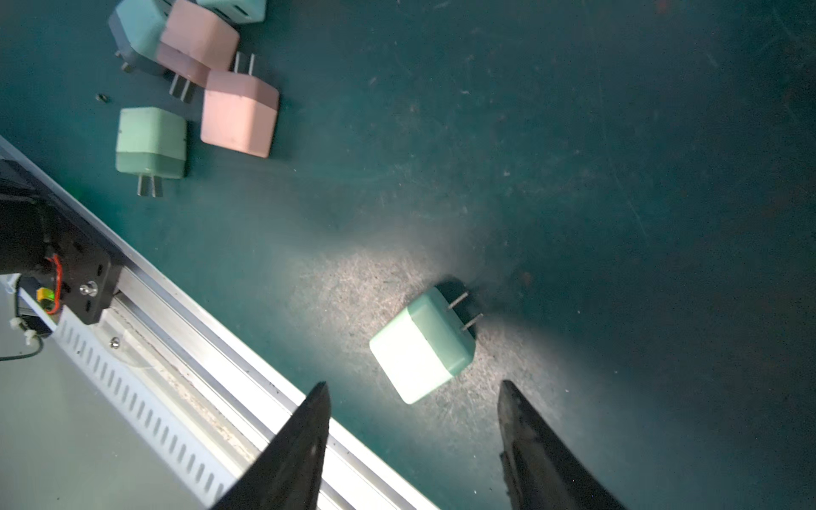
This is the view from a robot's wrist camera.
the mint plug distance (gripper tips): 6 cm
